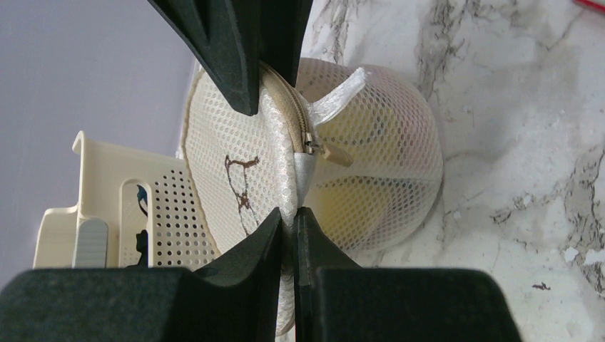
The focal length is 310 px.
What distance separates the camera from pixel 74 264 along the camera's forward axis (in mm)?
258

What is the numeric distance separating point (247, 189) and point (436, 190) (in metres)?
0.150

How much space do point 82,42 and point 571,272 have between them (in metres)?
0.699

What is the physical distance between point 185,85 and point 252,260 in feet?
2.148

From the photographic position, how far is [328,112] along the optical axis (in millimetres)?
137

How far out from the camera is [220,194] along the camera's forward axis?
0.181m

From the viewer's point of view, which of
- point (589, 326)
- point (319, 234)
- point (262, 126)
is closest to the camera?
point (319, 234)

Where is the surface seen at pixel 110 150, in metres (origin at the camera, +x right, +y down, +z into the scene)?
(-0.214, -0.027, 0.337)

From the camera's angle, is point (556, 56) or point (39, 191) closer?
point (556, 56)

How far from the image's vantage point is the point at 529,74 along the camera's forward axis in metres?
0.209

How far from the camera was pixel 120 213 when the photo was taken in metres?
0.302

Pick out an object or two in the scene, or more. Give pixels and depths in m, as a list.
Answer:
- marble table [514,142]: 0.210 m
- zipper [296,121]: 0.132 m

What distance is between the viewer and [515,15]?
0.221m

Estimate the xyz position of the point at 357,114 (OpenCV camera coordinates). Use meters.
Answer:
(0.030, -0.035, 0.176)

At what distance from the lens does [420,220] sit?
24.2cm

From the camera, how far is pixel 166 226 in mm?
337

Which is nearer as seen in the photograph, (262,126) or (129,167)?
(262,126)

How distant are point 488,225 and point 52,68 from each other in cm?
65.2
